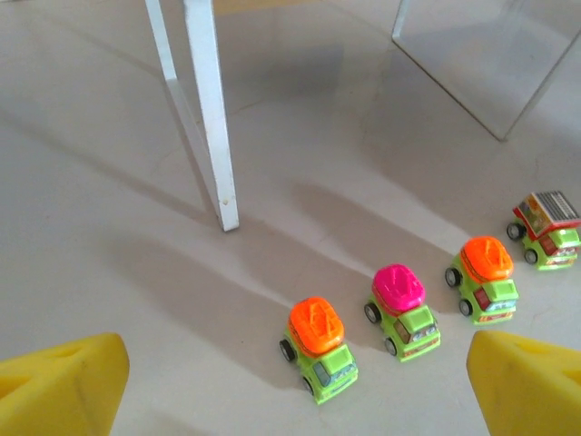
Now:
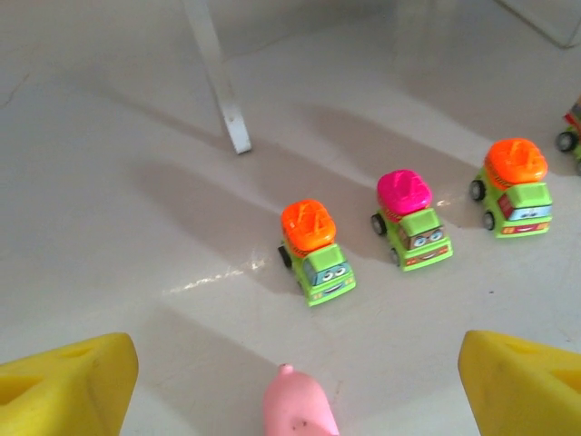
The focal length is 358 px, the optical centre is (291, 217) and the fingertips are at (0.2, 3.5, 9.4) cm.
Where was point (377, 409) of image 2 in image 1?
out of view
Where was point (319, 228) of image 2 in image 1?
[331, 330]
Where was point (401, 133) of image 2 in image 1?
[380, 214]
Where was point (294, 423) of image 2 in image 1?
out of view
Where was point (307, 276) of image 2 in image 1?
[318, 377]
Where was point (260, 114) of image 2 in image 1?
[243, 187]
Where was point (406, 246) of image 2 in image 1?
[405, 341]
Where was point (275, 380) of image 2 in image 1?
out of view
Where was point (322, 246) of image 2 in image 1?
[334, 347]
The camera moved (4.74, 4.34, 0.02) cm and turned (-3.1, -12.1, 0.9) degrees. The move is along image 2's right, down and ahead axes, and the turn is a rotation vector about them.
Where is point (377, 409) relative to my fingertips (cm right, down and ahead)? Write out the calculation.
Same point in image 1: out of view, so can't triangulate
Estimated depth ≈ 16.7 cm
Right of the camera = (x − centre x) × depth ÷ focal length = (377 − 291) × 16.7 ÷ 358 = 4.0 cm
Down from the camera = (y − centre y) × depth ÷ focal length = (409 − 217) × 16.7 ÷ 358 = 9.0 cm
Offset = (right, down, depth) − fingertips = (4.0, 9.0, 16.7) − (0.2, 3.5, 9.4) = (3.8, 5.5, 7.3) cm
Between the fingers? no
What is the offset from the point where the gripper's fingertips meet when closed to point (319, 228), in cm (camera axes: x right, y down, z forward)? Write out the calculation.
Same point in image 1: (331, 330)
Lens distortion: small
Corrected for the turn = (331, 330) rotated by (3.1, 12.1, -0.9) degrees = (411, 313)
Parallax in x = 411 − 319 = 92 px
Pixels from centre = 411 − 291 = 120 px
Depth = (focal length × move right − pixels from centre × move ahead) ÷ parallax = (358 × 4.74 − 120 × 0.02) ÷ 92 = (1696.92 − 2.4) ÷ 92 = 1694.52 ÷ 92 = 18.4 cm
Right of the camera = (x − centre x) × depth ÷ focal length = (319 − 291) × 18.4 ÷ 358 = 1.4 cm
Down from the camera = (y − centre y) × depth ÷ focal length = (228 − 217) × 18.4 ÷ 358 = 0.6 cm
Offset = (right, down, depth) − fingertips = (1.4, 0.6, 18.4) − (0.2, 3.5, 9.4) = (1.2, -2.9, 9.0) cm
Between the fingers? no
